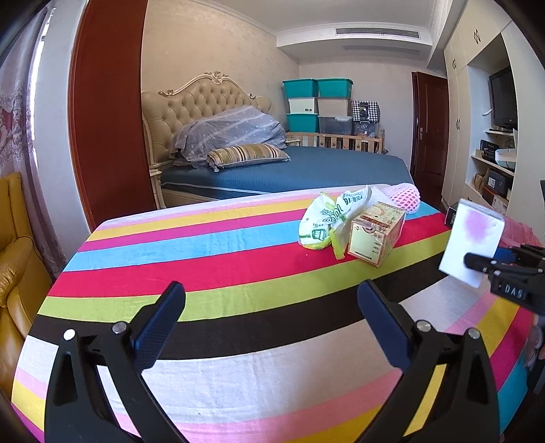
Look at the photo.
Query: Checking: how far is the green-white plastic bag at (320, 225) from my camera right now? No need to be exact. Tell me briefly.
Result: From the viewpoint of this photo, the green-white plastic bag at (320, 225) is 25 centimetres away.
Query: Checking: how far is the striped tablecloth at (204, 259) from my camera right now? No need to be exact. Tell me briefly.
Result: From the viewpoint of this photo, the striped tablecloth at (204, 259) is 28 centimetres away.
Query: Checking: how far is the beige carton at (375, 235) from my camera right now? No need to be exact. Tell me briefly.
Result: From the viewpoint of this photo, the beige carton at (375, 235) is 23 centimetres away.
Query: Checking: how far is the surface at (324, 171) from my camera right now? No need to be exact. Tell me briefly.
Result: From the viewpoint of this photo, the surface at (324, 171) is 122 centimetres away.
